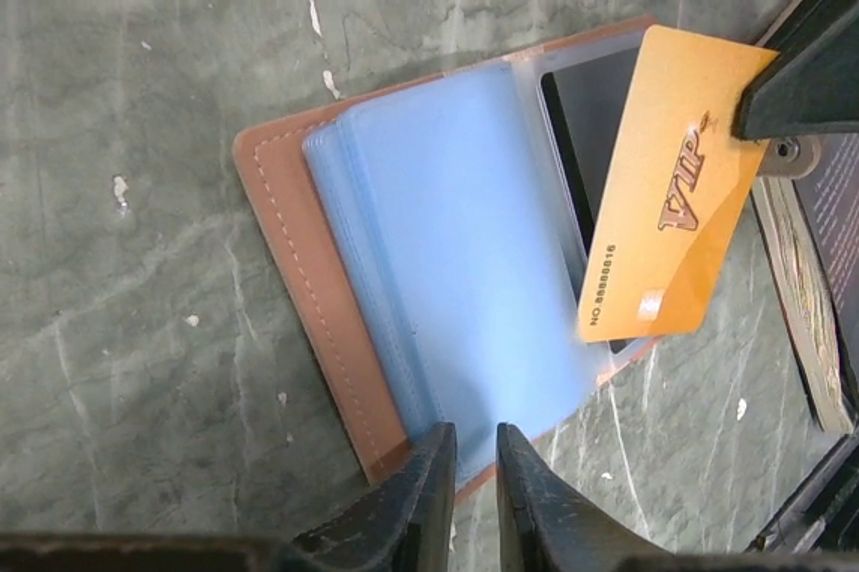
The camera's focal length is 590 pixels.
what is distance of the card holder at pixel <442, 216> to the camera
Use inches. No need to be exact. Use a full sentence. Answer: The camera sees the card holder at pixel <442, 216> at a depth of 5 inches.
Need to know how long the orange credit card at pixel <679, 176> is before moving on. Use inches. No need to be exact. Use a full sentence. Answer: The actual length of the orange credit card at pixel <679, 176> is close to 3 inches.
